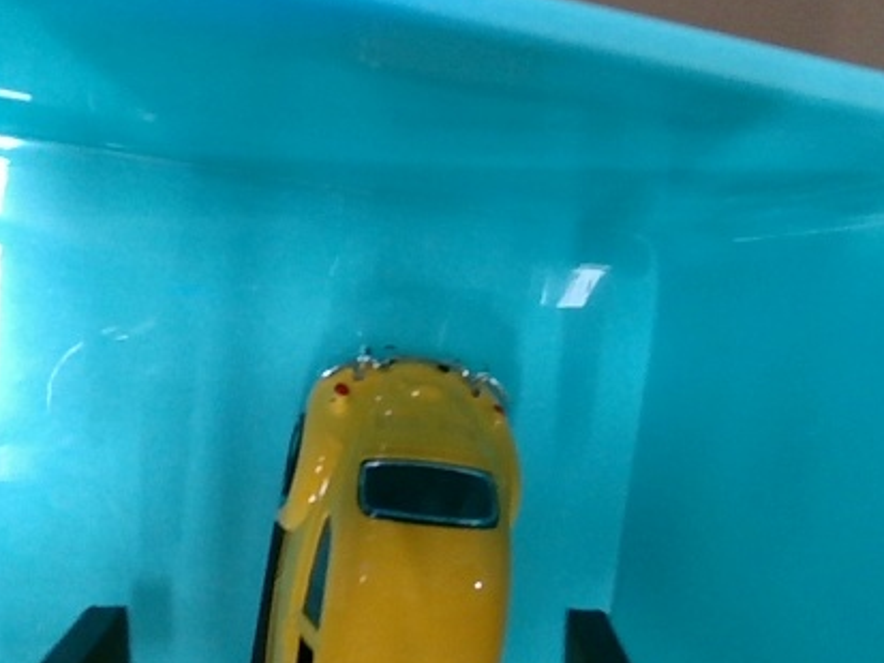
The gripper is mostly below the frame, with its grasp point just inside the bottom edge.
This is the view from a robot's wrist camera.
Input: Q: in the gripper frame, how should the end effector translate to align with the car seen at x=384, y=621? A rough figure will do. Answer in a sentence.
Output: For a straight-on approach to the car seen at x=384, y=621, shift the end effector 7 mm to the right and 11 mm up.
